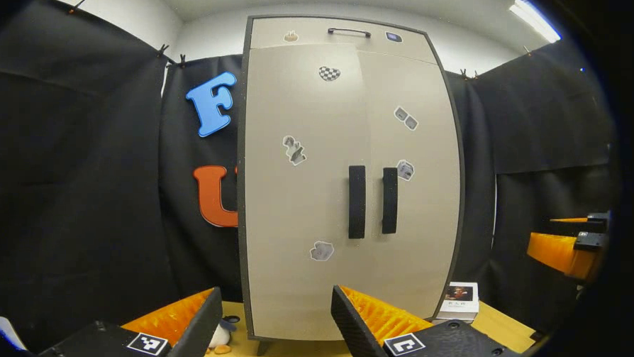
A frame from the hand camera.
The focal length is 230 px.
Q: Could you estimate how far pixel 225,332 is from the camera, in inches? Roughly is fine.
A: Somewhere near 19 in.
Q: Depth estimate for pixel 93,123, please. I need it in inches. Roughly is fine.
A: I'd estimate 18 in.
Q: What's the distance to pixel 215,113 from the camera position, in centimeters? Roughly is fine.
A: Estimated at 94 cm.
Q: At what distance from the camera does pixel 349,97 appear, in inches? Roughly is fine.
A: It's roughly 17 in from the lens.
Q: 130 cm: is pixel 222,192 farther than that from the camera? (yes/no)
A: No
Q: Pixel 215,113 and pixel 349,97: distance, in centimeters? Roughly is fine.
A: Looks like 76 cm.
